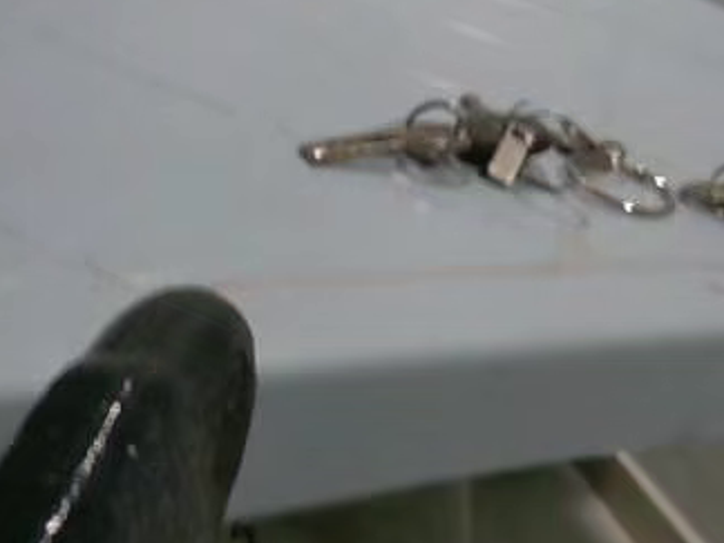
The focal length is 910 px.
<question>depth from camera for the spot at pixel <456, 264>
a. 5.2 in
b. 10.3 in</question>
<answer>b</answer>
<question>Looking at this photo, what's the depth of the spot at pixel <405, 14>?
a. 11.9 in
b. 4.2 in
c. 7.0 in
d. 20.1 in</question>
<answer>d</answer>
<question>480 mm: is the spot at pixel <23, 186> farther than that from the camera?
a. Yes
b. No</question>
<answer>b</answer>
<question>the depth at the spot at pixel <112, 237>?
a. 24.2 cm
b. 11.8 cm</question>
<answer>a</answer>
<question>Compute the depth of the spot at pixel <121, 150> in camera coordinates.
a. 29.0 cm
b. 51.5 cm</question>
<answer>a</answer>
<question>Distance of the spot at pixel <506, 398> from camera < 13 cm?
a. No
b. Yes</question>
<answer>a</answer>
